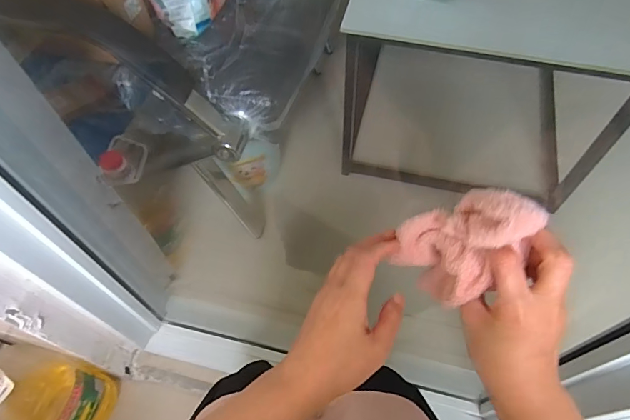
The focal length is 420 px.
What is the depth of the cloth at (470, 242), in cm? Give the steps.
Opposite edges: (398, 265), (532, 199)
Actual size ≈ 11.1 cm
Size in the image = sqrt((532 - 398)^2 + (265 - 199)^2) = 149 px
Distance from the camera = focal length * actual size / size in the image = 420 * 11.1 / 149 = 31.3 cm
